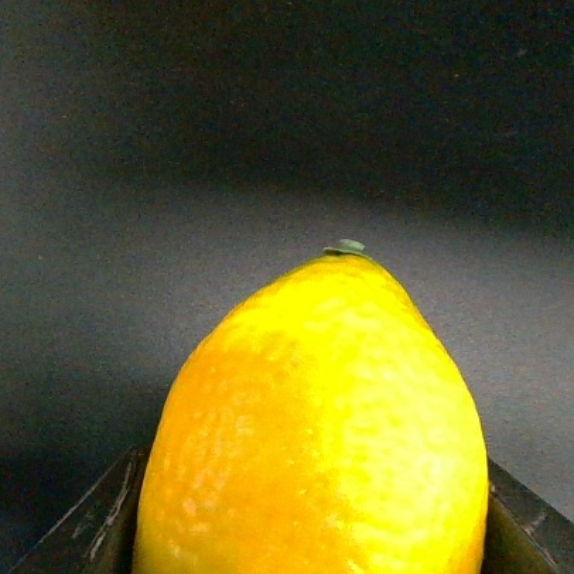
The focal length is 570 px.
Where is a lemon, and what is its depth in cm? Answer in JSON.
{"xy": [314, 495], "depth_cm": 6.6}
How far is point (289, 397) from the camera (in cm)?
6.9
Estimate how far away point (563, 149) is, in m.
0.120
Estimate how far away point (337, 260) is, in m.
0.087
